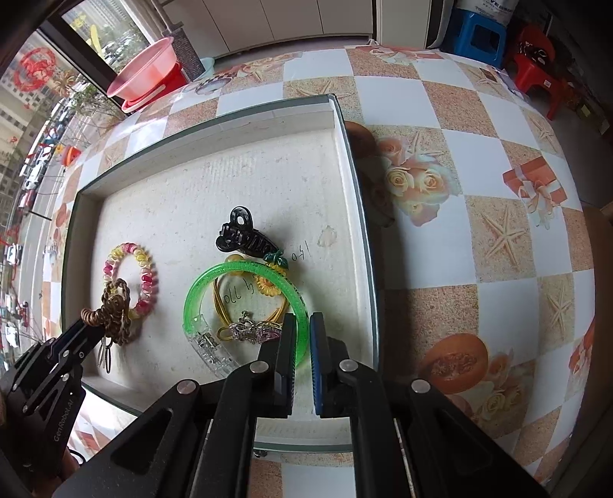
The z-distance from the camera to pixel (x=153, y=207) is 17.5 cm.
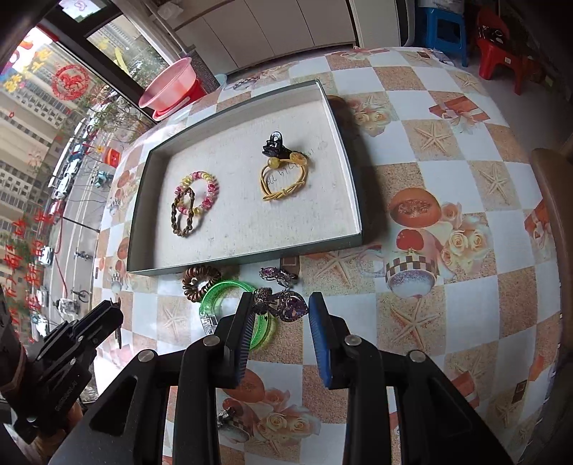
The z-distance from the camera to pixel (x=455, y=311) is 14.3 cm.
